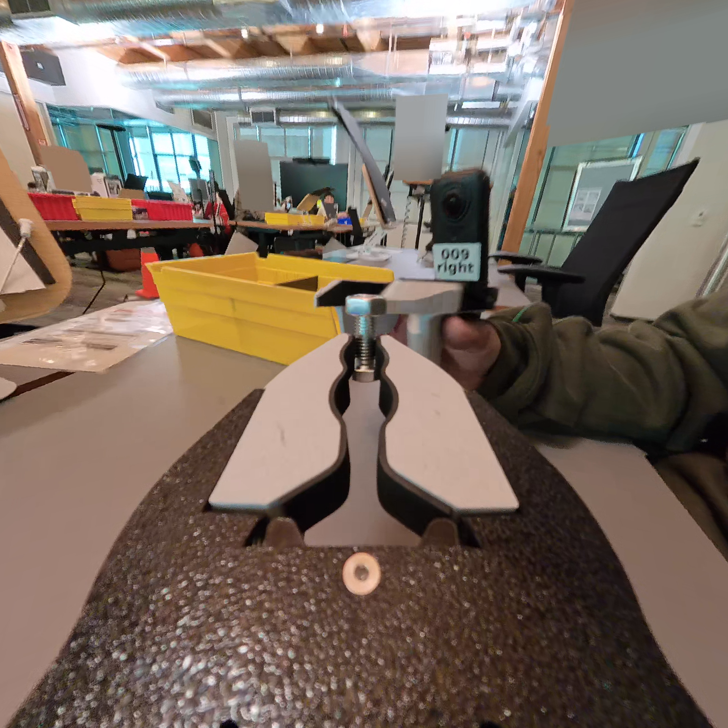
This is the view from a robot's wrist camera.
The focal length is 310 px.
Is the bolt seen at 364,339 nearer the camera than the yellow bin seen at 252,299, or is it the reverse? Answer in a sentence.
The nearer to the camera, of the bolt seen at 364,339 and the yellow bin seen at 252,299, is the bolt.
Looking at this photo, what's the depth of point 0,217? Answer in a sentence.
From the viewpoint of this photo, point 0,217 is 26.0 cm away.
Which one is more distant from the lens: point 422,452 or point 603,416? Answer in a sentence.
Between point 422,452 and point 603,416, the object deeper in the scene is point 603,416.
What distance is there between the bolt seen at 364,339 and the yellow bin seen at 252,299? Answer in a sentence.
The real-world distance between the bolt seen at 364,339 and the yellow bin seen at 252,299 is approximately 27.3 cm.
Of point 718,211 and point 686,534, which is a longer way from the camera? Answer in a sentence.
Of point 718,211 and point 686,534, the camera is farther from point 718,211.
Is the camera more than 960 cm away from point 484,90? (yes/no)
No
